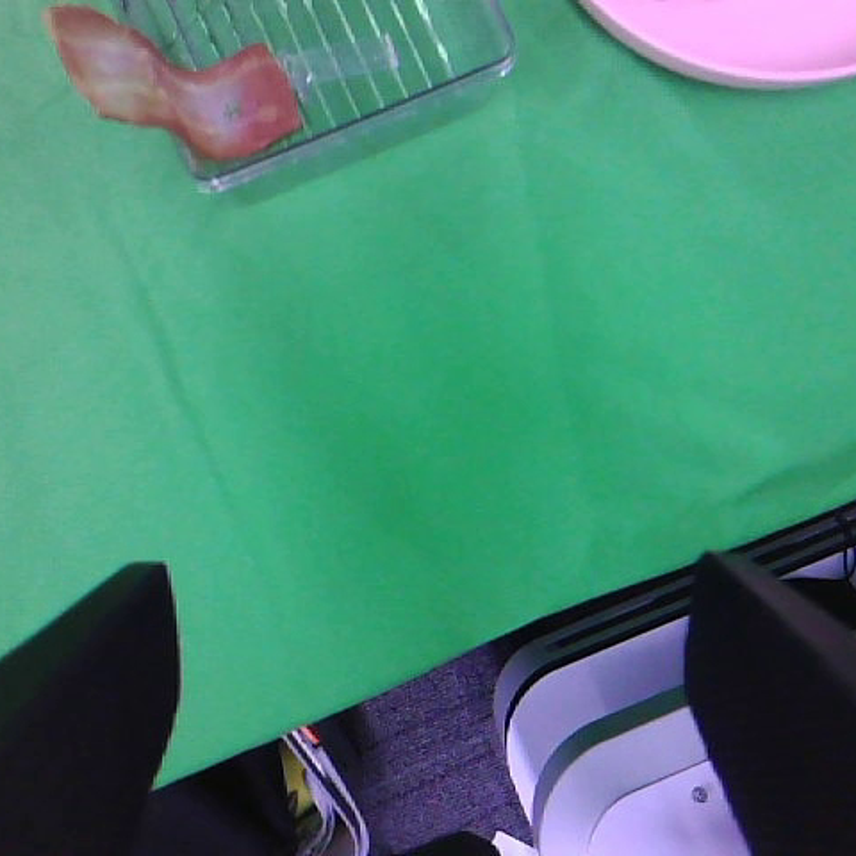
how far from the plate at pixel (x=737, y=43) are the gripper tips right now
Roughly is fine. approximately 33 centimeters
